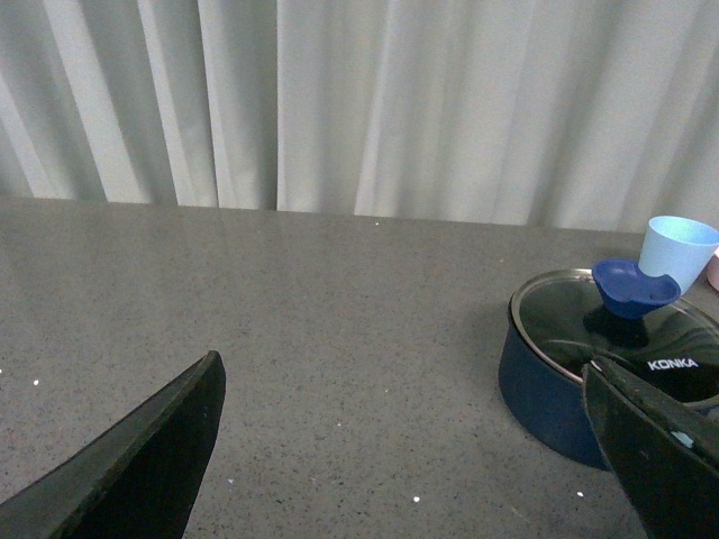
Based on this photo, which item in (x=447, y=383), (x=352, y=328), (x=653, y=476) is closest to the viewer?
(x=653, y=476)

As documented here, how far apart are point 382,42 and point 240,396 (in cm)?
48.5

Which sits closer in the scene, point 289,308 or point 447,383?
point 447,383

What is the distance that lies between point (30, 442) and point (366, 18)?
60.1 cm

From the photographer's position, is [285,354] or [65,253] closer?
[285,354]

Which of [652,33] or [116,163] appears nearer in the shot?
[652,33]

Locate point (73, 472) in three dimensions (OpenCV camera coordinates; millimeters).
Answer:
(-42, 29, 65)

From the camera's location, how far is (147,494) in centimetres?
7.2

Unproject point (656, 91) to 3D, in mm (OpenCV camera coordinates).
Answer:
(397, -246, 590)

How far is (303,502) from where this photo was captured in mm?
320

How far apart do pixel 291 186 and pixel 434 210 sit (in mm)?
238

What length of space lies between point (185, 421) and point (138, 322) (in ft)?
1.529

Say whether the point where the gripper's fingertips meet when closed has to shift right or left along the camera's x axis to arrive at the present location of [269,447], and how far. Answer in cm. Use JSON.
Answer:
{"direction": "left", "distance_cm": 8.0}

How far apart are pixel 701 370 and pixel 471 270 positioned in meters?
0.300

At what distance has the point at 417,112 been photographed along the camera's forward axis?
660mm

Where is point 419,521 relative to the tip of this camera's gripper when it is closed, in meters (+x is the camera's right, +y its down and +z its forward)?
(0.034, 0.150, 0.210)

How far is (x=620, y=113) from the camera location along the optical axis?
61.2 centimetres

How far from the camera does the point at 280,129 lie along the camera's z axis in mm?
653

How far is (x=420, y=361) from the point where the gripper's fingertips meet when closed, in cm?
35.7

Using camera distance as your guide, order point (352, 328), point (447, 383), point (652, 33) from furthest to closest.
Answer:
point (652, 33), point (352, 328), point (447, 383)

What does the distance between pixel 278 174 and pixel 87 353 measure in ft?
1.240

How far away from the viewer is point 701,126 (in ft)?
2.098

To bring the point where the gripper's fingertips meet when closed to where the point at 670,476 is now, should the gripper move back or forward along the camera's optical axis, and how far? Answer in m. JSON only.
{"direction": "back", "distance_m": 0.026}

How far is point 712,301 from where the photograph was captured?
554 millimetres

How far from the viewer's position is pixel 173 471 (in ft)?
0.260

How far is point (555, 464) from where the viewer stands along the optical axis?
0.354m

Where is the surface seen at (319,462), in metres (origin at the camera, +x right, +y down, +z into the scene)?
(-0.030, 0.145, 0.349)
